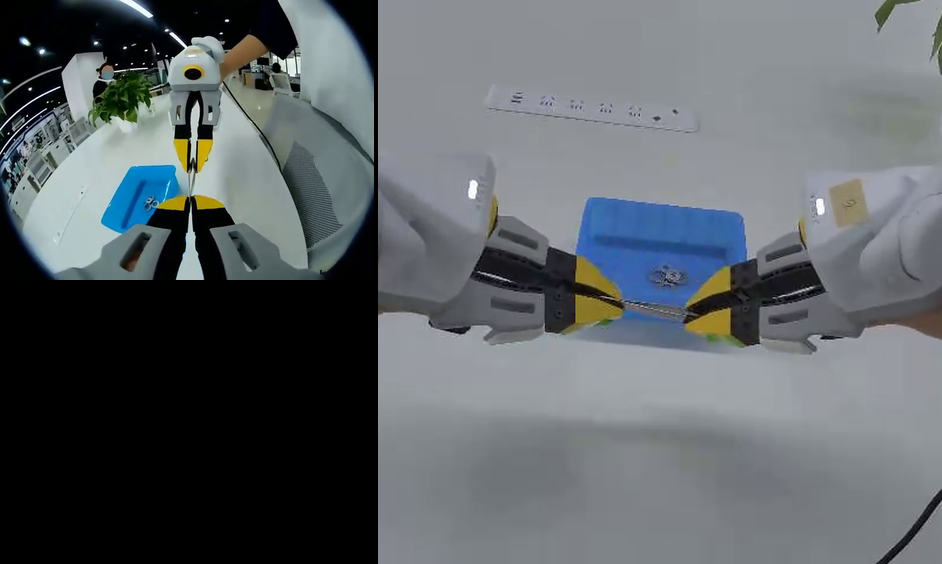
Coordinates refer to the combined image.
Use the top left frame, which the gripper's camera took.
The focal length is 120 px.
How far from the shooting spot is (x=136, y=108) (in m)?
0.564

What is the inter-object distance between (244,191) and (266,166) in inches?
3.74

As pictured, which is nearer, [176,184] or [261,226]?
[261,226]

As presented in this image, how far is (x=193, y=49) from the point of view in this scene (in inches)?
5.25

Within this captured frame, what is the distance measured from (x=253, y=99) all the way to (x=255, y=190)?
4079 mm

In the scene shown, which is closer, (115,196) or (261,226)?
(261,226)

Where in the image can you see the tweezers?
(192, 178)

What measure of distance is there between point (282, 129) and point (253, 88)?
5.889m

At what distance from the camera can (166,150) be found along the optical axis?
413 millimetres

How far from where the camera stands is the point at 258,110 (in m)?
2.643

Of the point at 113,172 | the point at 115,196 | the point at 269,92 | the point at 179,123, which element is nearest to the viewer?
the point at 179,123

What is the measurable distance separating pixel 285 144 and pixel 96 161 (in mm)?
717

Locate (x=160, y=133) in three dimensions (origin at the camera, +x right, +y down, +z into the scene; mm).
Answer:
(-128, -33, 544)

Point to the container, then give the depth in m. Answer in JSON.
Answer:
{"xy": [131, 204], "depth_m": 0.234}

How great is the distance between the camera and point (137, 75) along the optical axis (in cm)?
55.7

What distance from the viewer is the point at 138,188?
275mm

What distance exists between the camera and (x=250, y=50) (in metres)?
0.213

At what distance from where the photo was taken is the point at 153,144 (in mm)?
464

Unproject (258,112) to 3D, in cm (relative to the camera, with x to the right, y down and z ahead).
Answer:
(164.7, -67.8, 257.5)
